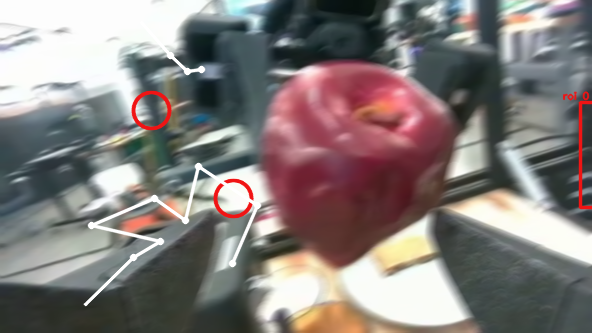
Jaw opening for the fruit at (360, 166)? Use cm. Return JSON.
{"estimate_cm": 6.5}
